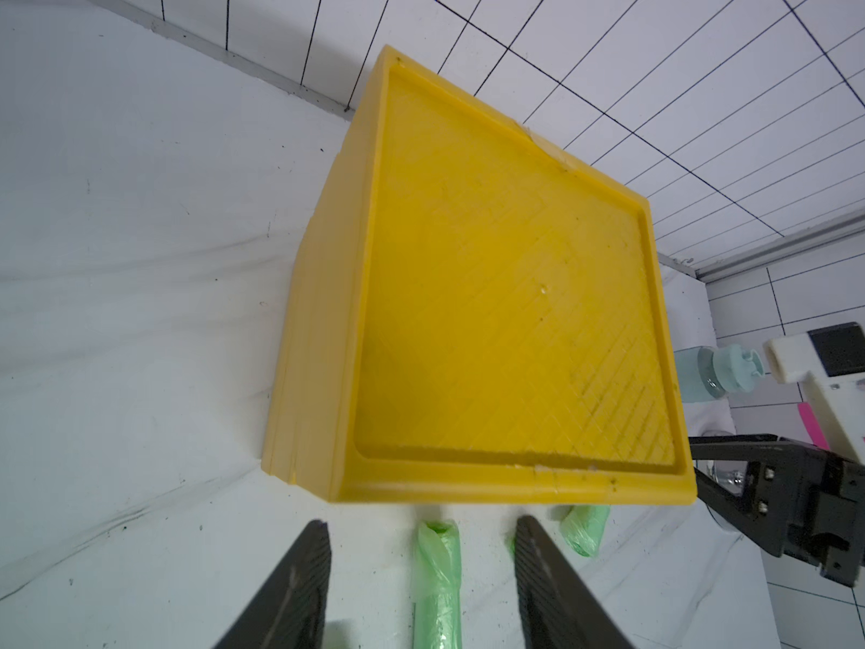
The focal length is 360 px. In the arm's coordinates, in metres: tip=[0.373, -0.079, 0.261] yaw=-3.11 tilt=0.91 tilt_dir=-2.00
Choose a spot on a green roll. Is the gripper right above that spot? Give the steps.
Green roll: at (437, 548)
Going straight down, the gripper lands at: (266, 480)
Offset right in the picture ~ 0.142 m
Offset up in the picture ~ -0.055 m
Picture right, in the arm's axes = (cos(yaw), sin(yaw)) = (cos(-3.11), sin(-3.11)) = (-1.000, -0.032)
Picture up, in the arm's axes = (-sin(yaw), cos(yaw)) = (0.032, -1.000)
Move = offset right * picture right + offset up * picture up = 0.142 * (-1.000, -0.032) + (-0.055) * (0.032, -1.000) = (-0.144, 0.050) m
New position = tip + move = (0.373, -0.079) + (-0.144, 0.050) = (0.229, -0.029) m
Distance to move = sqrt((-0.144)**2 + 0.050**2) = 0.152 m
Lined up (within 0.02 m)? 0.152 >= 0.02, so no
